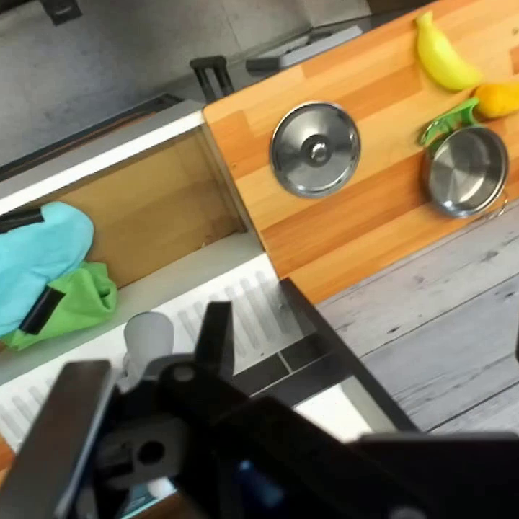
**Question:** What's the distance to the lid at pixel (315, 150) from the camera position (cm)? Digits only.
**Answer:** 52.7

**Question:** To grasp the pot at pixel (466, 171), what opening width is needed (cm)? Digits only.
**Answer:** 9.4

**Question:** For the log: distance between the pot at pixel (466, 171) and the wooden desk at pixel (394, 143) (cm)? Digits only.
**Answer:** 9.3

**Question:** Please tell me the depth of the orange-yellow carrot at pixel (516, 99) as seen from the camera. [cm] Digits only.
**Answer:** 54.3

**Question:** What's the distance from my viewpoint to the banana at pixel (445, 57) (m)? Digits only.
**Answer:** 0.521

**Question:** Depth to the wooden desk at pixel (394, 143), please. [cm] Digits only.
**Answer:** 55.4

